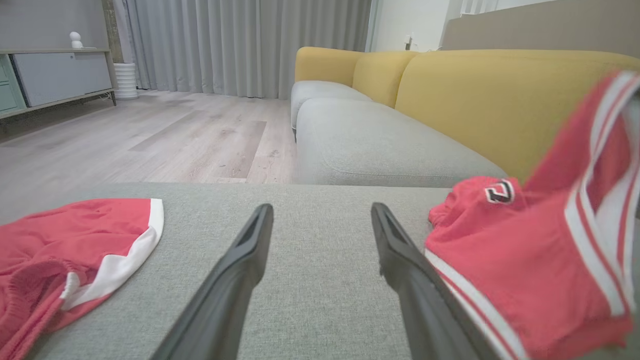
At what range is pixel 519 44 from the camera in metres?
1.11

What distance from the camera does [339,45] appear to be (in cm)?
342.6

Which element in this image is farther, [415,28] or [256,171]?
[415,28]

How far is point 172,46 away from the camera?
3205 mm

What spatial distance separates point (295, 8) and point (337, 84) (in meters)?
1.55

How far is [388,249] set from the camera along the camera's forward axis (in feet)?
0.27

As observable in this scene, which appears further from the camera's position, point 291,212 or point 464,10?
point 464,10

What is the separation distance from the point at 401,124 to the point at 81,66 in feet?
8.21

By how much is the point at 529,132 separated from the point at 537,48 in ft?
1.98

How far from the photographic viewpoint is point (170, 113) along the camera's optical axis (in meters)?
2.32

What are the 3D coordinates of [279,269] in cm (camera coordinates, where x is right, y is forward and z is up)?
(-4.0, 24.2, -8.8)

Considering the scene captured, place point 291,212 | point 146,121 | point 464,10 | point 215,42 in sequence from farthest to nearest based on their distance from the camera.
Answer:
1. point 215,42
2. point 146,121
3. point 464,10
4. point 291,212

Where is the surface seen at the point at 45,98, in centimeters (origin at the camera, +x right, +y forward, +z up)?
(-186.7, 163.2, 56.1)

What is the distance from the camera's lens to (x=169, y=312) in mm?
194

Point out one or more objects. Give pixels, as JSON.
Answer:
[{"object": "garment", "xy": [530, 272]}]

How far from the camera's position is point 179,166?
4.315ft

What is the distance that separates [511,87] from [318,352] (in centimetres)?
94.5

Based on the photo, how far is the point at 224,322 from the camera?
0.06 metres
